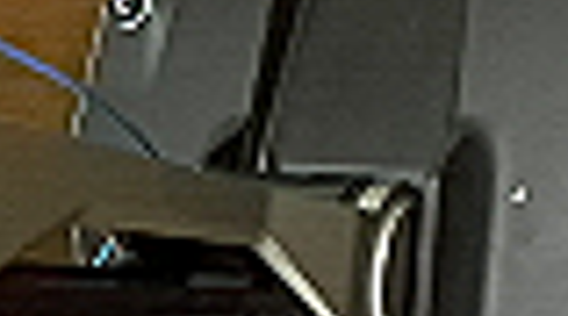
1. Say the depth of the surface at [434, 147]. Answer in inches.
19.8 inches
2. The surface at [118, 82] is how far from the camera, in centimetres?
68.4 centimetres
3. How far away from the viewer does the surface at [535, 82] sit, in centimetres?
44.7 centimetres
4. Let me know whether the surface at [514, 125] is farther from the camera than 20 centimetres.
yes
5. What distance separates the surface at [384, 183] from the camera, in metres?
0.446 metres
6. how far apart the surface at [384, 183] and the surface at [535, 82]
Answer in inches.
5.1 inches
